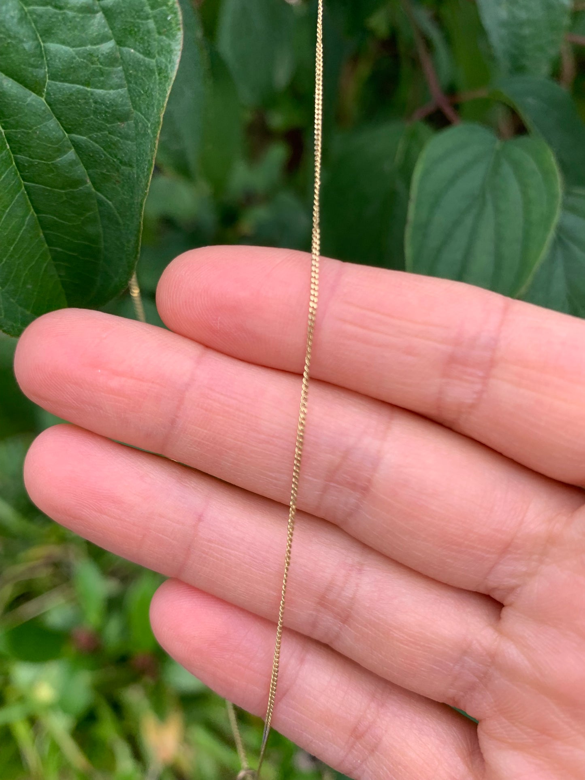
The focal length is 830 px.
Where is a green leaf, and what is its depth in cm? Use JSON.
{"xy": [482, 208], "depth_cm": 20.3}
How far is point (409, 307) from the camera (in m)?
0.186
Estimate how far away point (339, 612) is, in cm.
20.9
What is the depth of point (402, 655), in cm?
20.5
